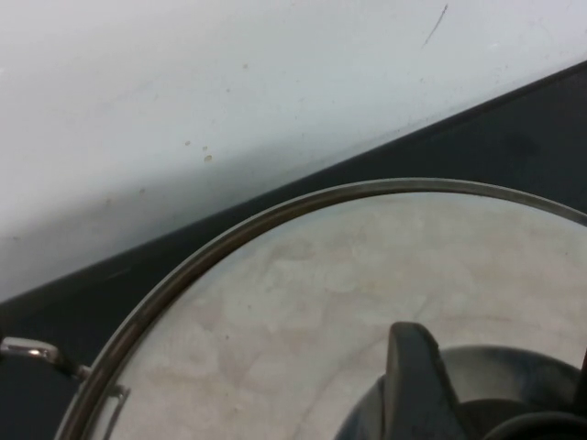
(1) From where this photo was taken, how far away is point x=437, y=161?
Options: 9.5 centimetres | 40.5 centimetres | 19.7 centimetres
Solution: 40.5 centimetres
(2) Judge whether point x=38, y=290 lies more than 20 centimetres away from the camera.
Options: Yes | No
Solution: Yes
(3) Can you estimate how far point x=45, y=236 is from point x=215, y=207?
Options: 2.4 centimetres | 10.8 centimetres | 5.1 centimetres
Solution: 10.8 centimetres
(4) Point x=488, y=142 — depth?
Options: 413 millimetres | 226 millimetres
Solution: 413 millimetres
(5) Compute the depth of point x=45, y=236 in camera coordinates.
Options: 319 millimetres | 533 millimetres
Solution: 319 millimetres
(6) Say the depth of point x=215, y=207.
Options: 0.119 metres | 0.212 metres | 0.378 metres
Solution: 0.378 metres
